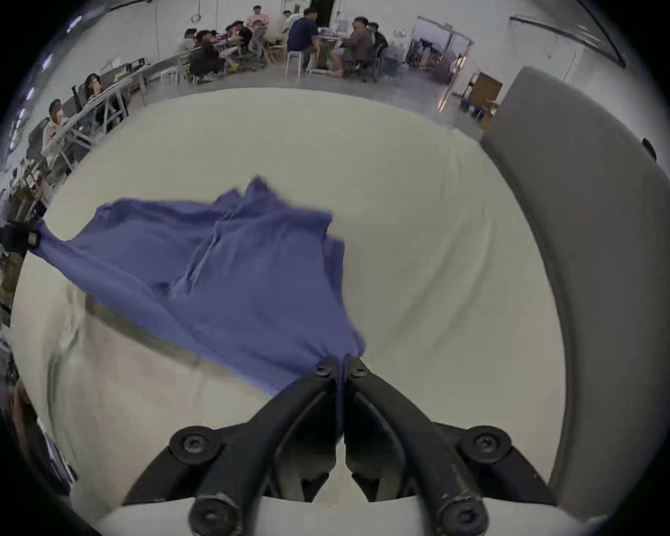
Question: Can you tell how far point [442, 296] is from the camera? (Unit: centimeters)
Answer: 28.6

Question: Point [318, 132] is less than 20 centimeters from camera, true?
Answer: no

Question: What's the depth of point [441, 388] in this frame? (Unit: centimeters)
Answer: 22.2

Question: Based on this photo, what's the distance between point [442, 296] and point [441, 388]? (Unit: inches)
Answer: 5.4

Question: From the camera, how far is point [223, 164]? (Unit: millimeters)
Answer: 361

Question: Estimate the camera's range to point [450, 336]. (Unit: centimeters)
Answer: 25.8

